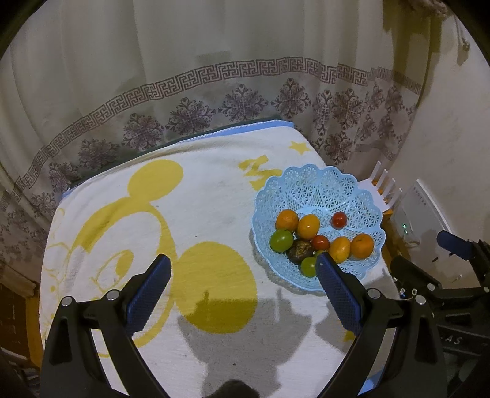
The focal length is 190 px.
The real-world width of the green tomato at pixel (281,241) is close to 3.5cm.
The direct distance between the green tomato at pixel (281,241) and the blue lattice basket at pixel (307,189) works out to 12.3cm.
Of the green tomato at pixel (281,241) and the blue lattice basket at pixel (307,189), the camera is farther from the blue lattice basket.
